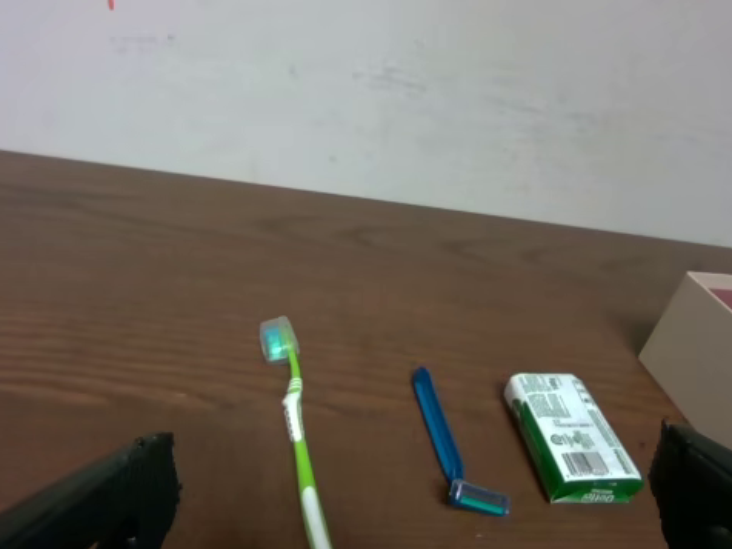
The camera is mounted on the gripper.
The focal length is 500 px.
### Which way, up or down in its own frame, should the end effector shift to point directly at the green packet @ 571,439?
Down

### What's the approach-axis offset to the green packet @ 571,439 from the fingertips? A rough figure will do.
6 in

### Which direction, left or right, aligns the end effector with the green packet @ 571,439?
Right

